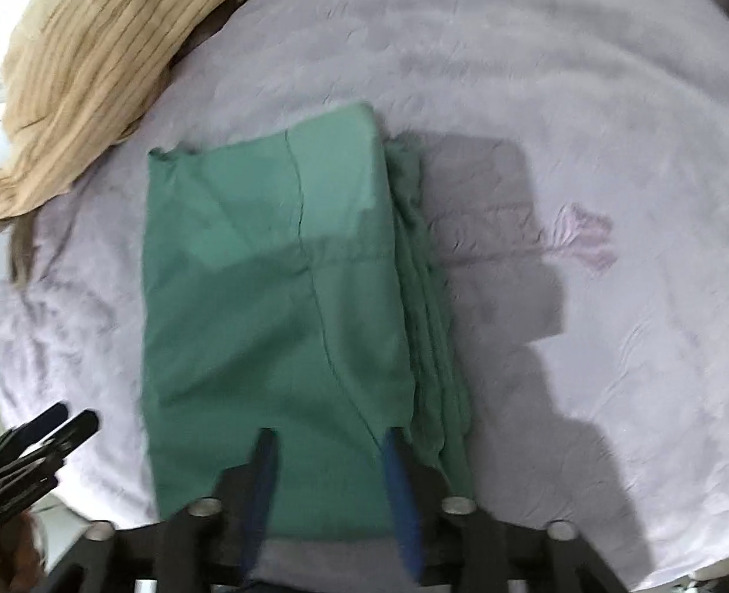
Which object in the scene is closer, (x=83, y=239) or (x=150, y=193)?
(x=150, y=193)

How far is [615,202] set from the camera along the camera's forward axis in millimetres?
181

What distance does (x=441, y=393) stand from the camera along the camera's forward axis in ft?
0.597

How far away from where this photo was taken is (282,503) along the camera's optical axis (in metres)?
0.183

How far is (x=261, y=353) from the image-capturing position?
8.26 inches

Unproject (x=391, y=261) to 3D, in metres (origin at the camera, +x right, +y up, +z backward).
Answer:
(0.014, 0.018, -0.186)

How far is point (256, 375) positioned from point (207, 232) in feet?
0.417

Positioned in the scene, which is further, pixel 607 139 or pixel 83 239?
pixel 83 239

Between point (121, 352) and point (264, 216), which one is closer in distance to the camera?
point (264, 216)

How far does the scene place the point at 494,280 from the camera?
206 millimetres

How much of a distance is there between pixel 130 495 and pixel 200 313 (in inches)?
12.21

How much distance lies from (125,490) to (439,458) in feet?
1.373

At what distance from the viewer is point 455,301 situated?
0.697ft

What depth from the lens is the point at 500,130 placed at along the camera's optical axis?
0.215 m

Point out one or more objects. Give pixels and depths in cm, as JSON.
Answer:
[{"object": "folded green garment", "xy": [274, 311], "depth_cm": 21.3}]

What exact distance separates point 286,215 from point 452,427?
16.6 centimetres

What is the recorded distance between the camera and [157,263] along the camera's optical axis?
0.893ft

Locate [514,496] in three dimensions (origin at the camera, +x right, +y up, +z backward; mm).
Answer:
(91, -112, -174)
